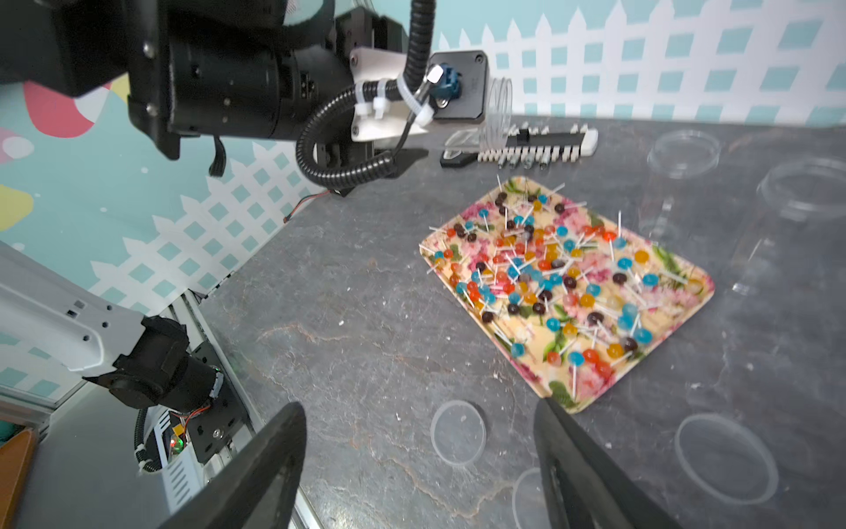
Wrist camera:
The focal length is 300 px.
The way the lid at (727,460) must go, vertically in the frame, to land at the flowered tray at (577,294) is up.
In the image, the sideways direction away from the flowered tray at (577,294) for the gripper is left.
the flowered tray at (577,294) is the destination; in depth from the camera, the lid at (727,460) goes farther
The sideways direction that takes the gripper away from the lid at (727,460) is left.
